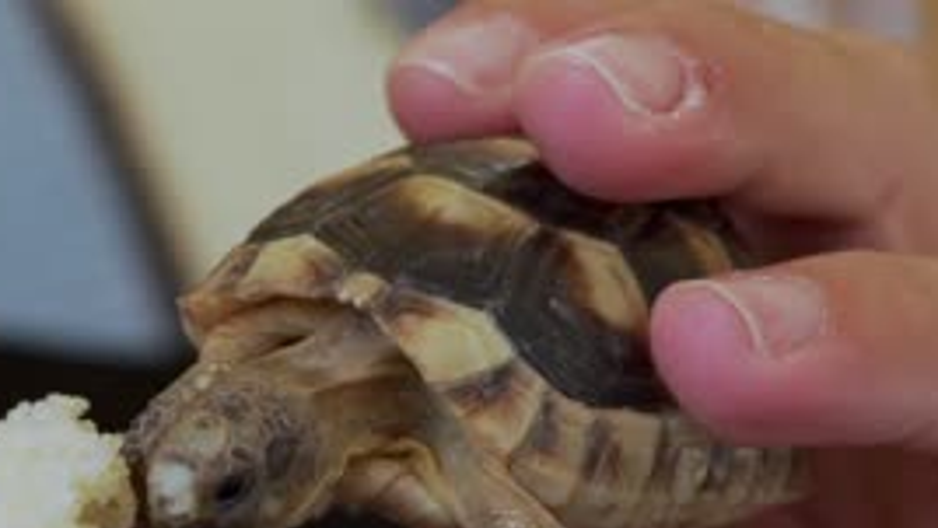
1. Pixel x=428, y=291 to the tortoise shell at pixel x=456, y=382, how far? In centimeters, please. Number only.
0.7
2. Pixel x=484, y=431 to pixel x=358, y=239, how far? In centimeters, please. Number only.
1.8
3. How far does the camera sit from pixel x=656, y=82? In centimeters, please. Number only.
23.2
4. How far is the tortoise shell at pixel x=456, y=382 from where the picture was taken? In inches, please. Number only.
8.9
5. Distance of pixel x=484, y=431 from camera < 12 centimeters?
nope
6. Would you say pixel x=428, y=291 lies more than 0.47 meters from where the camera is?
nope
